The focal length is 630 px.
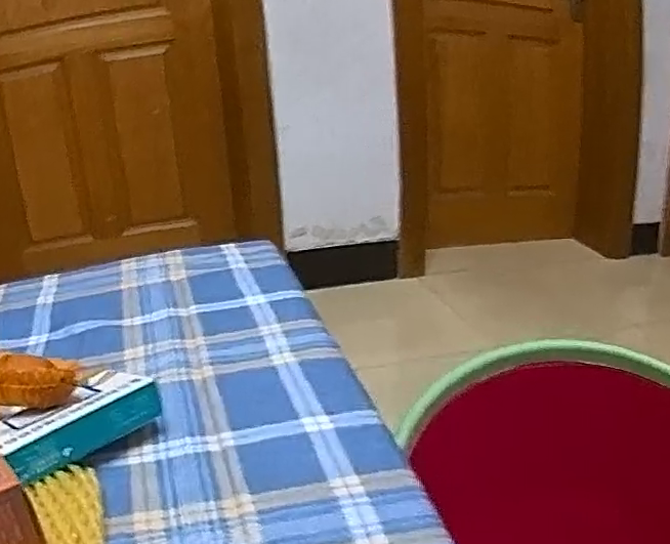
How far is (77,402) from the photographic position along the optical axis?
0.276m

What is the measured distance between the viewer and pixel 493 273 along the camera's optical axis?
6.625ft

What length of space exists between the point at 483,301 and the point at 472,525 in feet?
4.765

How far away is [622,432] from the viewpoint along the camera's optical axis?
38.9cm

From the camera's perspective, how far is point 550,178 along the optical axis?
7.482ft

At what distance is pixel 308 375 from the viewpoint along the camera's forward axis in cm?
34.1

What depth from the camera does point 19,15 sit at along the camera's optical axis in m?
1.551

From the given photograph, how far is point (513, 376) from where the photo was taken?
0.391 metres

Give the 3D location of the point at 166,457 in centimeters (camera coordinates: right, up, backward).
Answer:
(-7.7, -8.5, -27.4)

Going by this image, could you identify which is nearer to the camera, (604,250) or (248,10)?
(248,10)

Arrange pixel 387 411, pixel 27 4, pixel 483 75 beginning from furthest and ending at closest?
1. pixel 483 75
2. pixel 27 4
3. pixel 387 411

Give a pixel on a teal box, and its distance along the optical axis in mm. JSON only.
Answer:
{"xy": [84, 418], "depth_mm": 258}

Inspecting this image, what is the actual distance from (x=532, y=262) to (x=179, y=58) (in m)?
1.294

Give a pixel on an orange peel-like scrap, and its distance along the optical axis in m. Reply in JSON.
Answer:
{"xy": [23, 377], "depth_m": 0.260}

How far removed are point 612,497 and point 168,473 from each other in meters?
0.316

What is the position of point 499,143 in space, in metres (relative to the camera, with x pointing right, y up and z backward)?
(0.583, 0.465, -2.160)

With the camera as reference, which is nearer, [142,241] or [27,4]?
[27,4]

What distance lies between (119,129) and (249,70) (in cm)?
43.8

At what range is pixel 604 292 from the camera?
6.299ft
